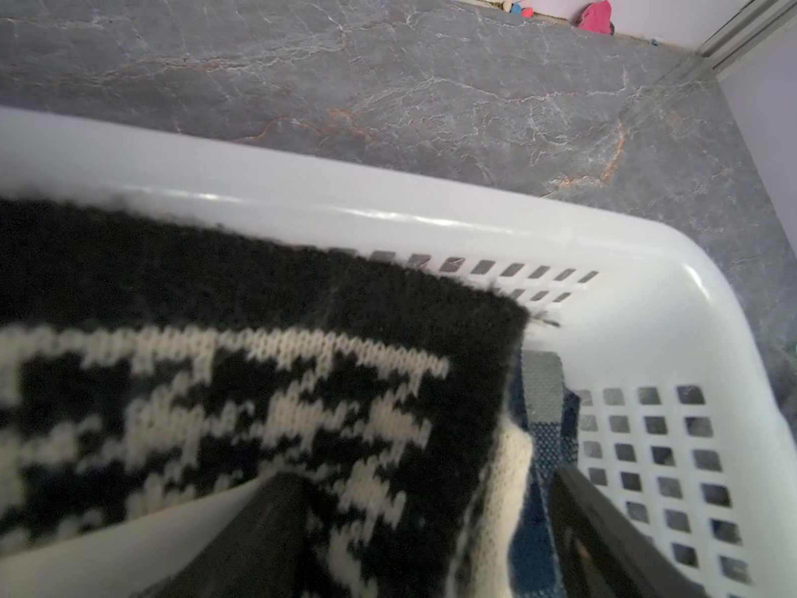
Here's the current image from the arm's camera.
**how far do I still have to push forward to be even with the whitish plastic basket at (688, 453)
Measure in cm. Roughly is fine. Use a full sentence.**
Along where the gripper points, the separation between its tips and the whitish plastic basket at (688, 453) is 2 centimetres.

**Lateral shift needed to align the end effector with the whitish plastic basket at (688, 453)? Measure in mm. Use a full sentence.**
Lining my fingers up with the whitish plastic basket at (688, 453) takes a sideways move of 99 millimetres right.

